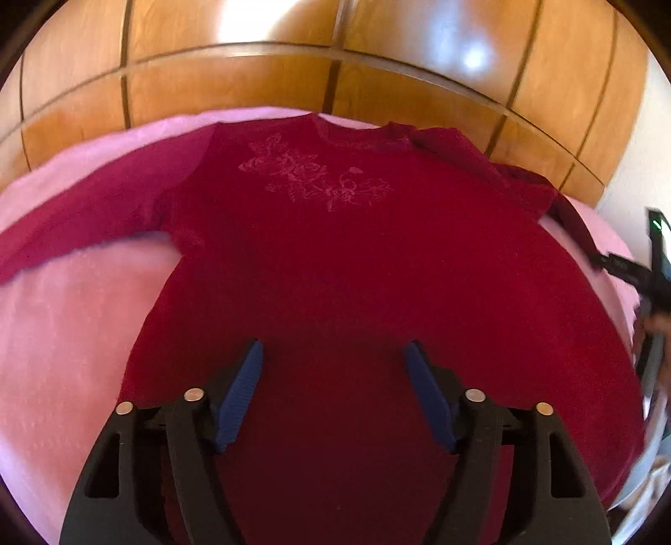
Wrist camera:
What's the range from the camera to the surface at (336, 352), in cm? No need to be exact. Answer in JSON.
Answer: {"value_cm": 11}
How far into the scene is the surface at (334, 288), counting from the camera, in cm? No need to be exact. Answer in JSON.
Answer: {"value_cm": 13}
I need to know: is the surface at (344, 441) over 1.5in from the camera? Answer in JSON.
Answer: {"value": true}
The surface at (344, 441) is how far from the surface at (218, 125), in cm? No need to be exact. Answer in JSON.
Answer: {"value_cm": 29}
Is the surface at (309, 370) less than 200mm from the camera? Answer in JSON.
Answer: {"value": true}
